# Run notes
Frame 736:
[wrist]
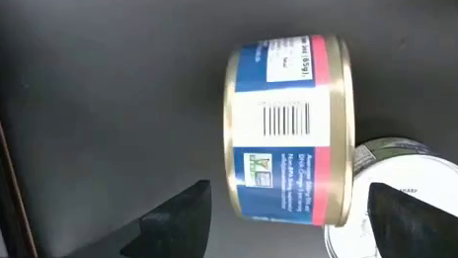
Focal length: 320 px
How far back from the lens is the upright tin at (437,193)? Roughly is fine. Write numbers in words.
six inches

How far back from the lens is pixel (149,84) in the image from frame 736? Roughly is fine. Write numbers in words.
eight inches

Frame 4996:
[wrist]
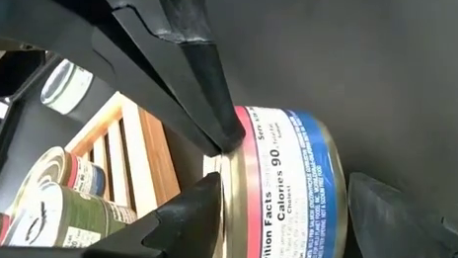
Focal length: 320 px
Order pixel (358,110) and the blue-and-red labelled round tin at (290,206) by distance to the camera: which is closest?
the blue-and-red labelled round tin at (290,206)

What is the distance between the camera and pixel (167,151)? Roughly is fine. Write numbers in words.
ten inches

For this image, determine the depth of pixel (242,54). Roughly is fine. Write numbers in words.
eleven inches

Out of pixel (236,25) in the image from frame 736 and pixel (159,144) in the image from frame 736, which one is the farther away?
pixel (159,144) in the image from frame 736

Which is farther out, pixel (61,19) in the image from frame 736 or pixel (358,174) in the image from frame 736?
pixel (61,19) in the image from frame 736

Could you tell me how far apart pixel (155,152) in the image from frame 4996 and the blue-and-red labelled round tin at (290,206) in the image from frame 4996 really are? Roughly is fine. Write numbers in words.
seven inches

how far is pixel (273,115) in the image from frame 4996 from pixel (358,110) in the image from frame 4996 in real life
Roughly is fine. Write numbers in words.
three inches

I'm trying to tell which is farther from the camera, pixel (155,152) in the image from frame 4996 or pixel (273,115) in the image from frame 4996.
pixel (155,152) in the image from frame 4996

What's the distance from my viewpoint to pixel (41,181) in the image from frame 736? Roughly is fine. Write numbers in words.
nine inches

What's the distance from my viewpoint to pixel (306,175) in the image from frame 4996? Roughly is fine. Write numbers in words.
four inches

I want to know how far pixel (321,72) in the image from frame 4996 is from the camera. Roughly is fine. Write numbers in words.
eight inches

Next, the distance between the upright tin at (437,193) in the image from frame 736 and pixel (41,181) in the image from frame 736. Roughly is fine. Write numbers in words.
ten inches

